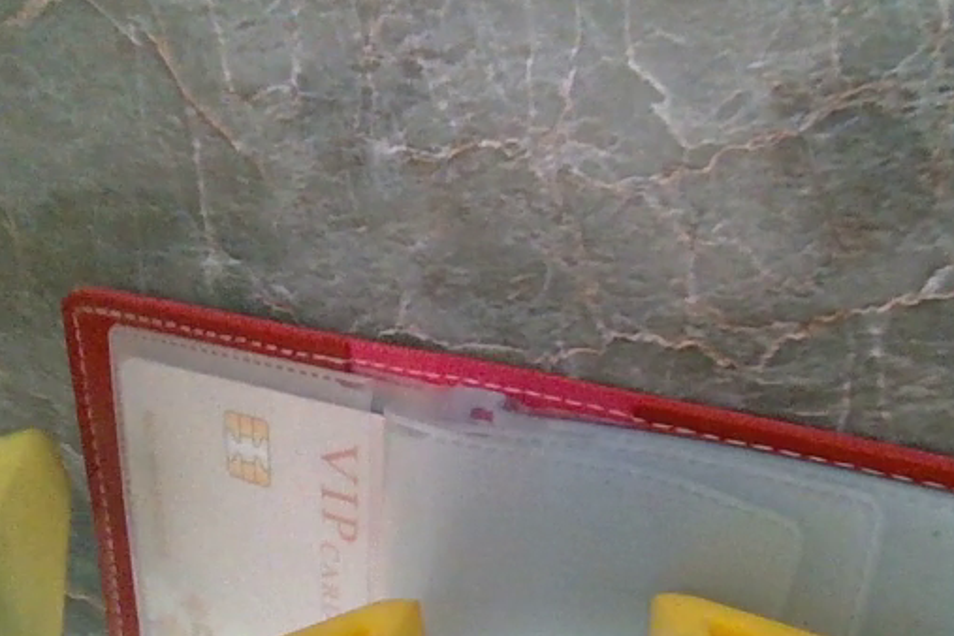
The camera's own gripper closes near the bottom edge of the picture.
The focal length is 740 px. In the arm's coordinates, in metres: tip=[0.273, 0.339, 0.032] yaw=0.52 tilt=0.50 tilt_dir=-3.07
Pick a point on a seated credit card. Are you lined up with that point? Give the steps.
Seated credit card: at (251, 508)
Going straight down, the gripper lands at: (561, 594)
Gap right in the image ≈ -0.057 m
Gap up in the image ≈ 0.001 m
Image right, in the arm's axes = (cos(yaw), sin(yaw)) = (cos(0.52), sin(0.52)) = (0.868, 0.497)
Image up, in the arm's axes = (-sin(yaw), cos(yaw)) = (-0.497, 0.868)
Move = gap right * image right + gap up * image up = -0.057 * (0.868, 0.497) + 0.001 * (-0.497, 0.868) = (-0.050, -0.027) m
Goal = tip + move = (0.273, 0.339) + (-0.050, -0.027) = (0.223, 0.312) m
Distance to move = sqrt((-0.050)^2 + (-0.027)^2) = 0.057 m
Lined up (within 0.02 m)? 0.057 >= 0.02, so no
